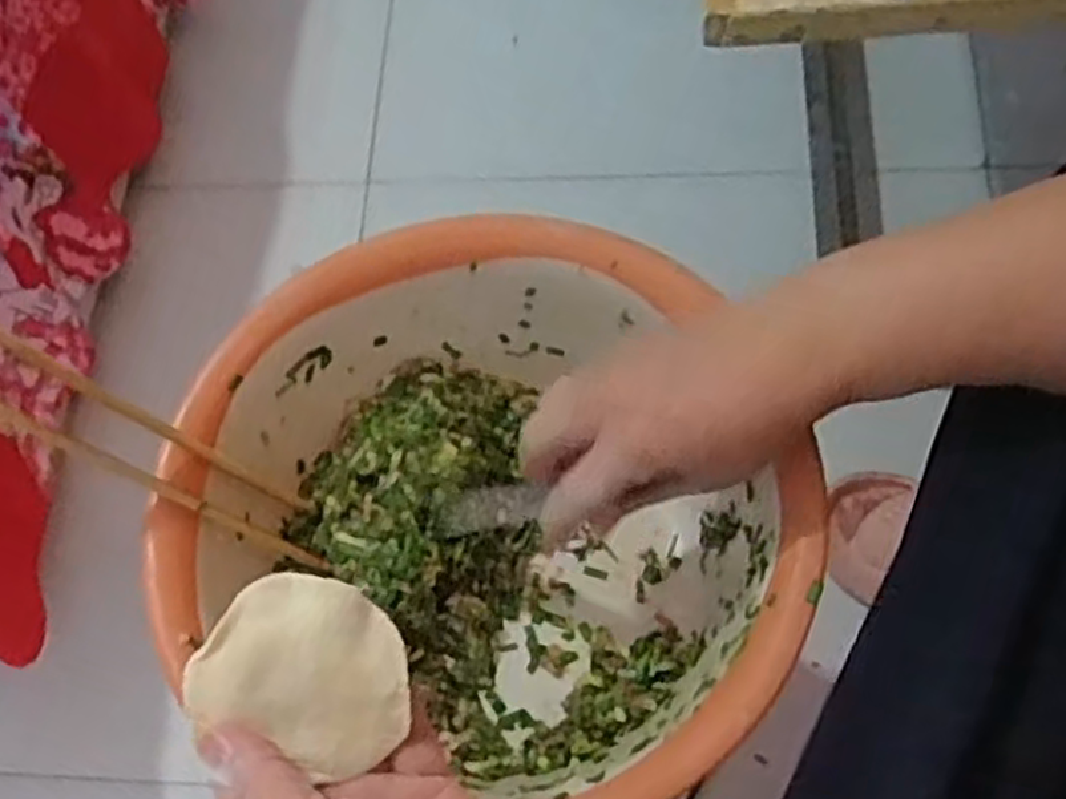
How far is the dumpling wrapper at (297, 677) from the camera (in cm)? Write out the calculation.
Edges: (182, 679), (409, 679)
Physical span ≈ 7.2 cm
Apparent span = 409 - 182 = 227 px
Focal length ≈ 1010 px
Distance from the camera = focal length · physical span / apparent span = 1010 · 7.2 / 227 = 32.0 cm
